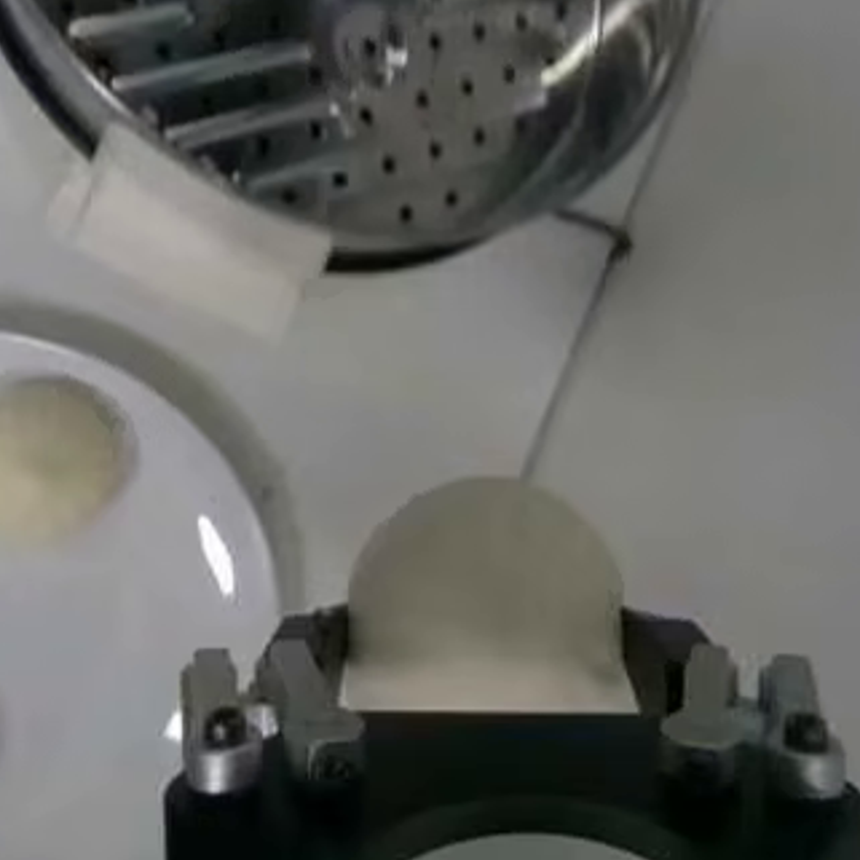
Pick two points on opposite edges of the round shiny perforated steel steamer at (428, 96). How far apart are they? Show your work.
True size ≈ 24.7 cm
Endpoints: (38, 96), (665, 96)
Apparent size = 665 − 38 = 627 px
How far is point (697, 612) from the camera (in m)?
0.633
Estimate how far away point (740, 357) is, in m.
0.661
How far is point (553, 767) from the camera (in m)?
0.151
